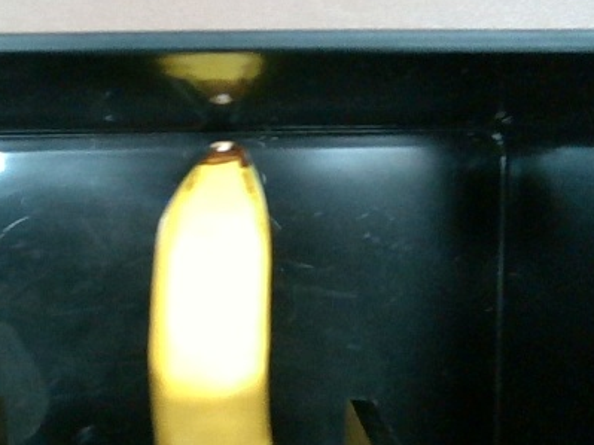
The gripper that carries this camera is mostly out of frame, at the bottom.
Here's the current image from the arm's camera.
* **offset to the banana at x=209, y=326, gripper frame:** right by 1 cm, up by 3 cm, forward by 1 cm
